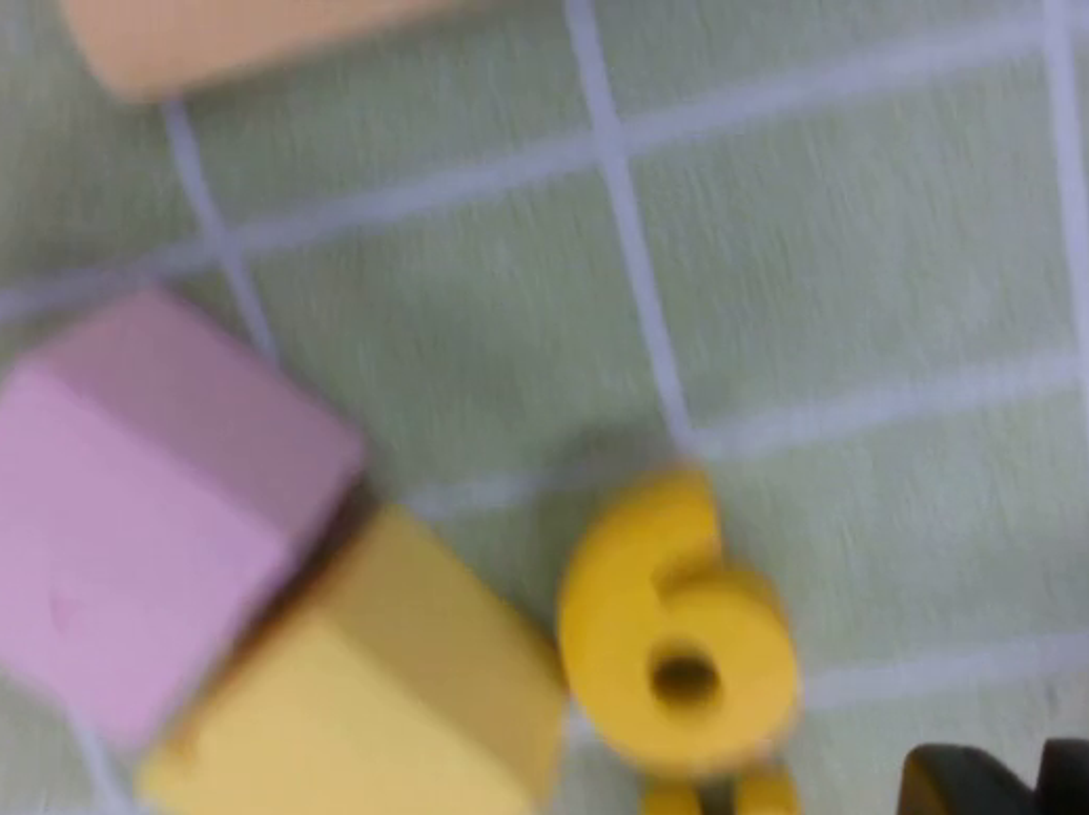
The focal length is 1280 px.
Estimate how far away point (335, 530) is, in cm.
17.8
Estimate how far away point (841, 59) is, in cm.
15.7
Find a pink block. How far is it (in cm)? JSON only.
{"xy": [144, 484], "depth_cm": 13.6}
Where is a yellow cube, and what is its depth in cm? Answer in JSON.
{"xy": [373, 750], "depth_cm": 15.2}
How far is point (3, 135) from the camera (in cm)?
16.9
